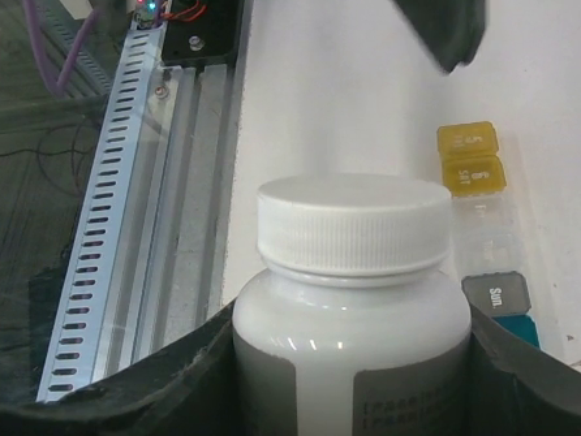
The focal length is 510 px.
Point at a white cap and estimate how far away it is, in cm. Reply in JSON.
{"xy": [339, 225], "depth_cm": 8.9}
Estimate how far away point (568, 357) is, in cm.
31.4
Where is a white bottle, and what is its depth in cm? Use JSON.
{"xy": [351, 329], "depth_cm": 9.2}
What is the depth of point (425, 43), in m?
0.15
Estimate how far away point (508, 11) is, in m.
0.44
